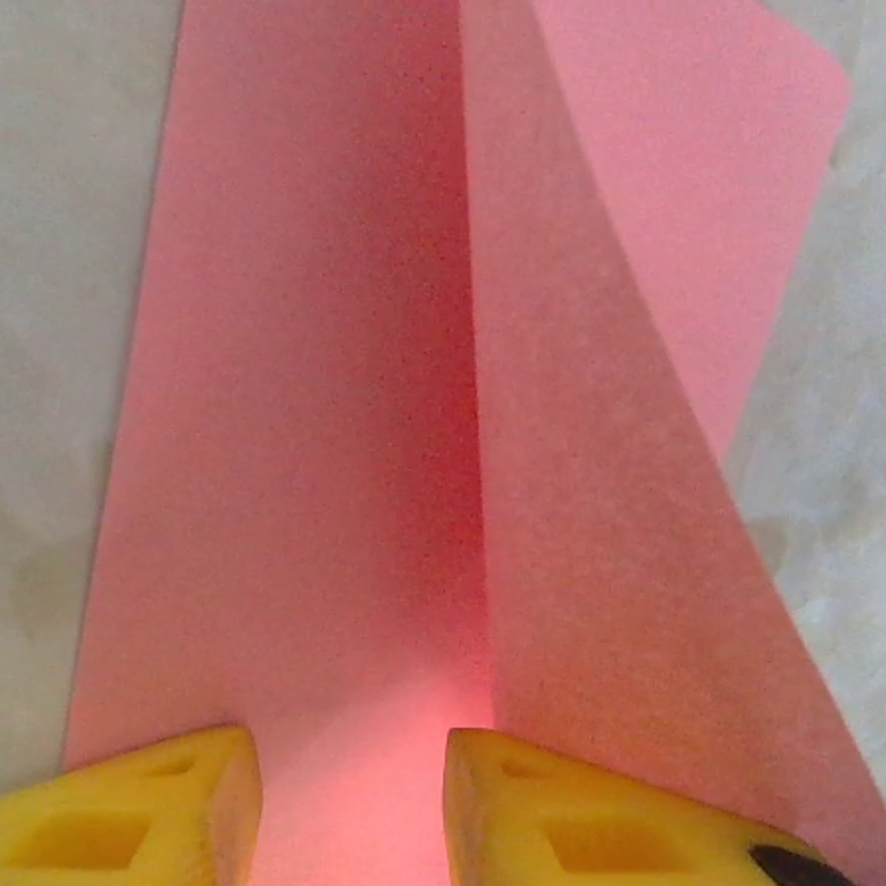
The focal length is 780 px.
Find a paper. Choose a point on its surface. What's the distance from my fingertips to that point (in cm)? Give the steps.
Where the fingertips would meet: pixel (345, 765), depth: about 9.4 cm
Paper: pixel (293, 572), depth: about 8.7 cm
Ahead = object depth - fingertip depth = 8.7 - 9.4 = -0.7 cm
Right of the fingertips: about -0.6 cm
Down from the fingertips: about -2.4 cm
Total distance = sqrt(ahead^2 + right^2 + down^2) = sqrt((-0.7)^2 + (-0.6)^2 + (-2.4)^2) = 2.6 cm
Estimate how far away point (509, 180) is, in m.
0.08
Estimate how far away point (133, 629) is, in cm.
7.9
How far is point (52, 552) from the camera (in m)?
0.07
